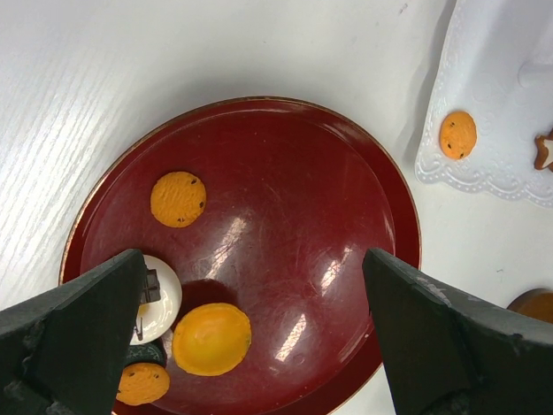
From the white donut located at column 166, row 298 to the surface at column 129, row 252 it is 15.0 centimetres.
Of the white donut located at column 166, row 298 and the surface at column 51, row 389, the camera is closer to the surface at column 51, row 389.
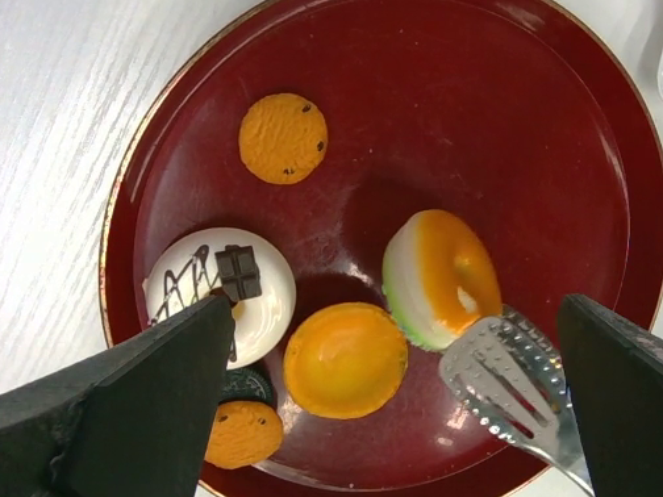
From the red tray located at column 466, row 87 to the donut located at column 440, row 278 it is 10.7 centimetres.
Of the donut located at column 440, row 278 and the surface at column 392, row 425, the camera is closer to the donut located at column 440, row 278.
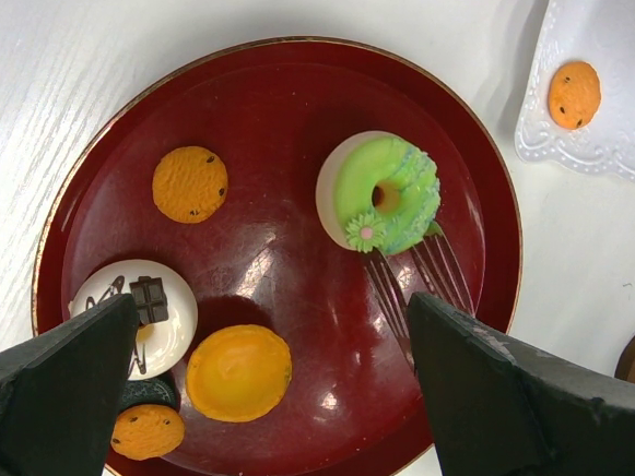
From the surface at column 517, row 159 to the white chocolate donut located at column 160, row 300 it is 25.5 centimetres.
Of the white chocolate donut located at column 160, row 300 and the surface at column 517, row 159, the camera is closer to the white chocolate donut located at column 160, row 300.
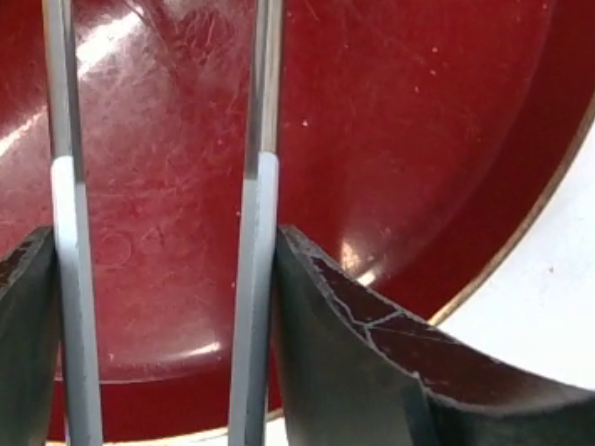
From the surface at column 91, row 56 to the surface at column 119, row 140 it is 2.7 centimetres.
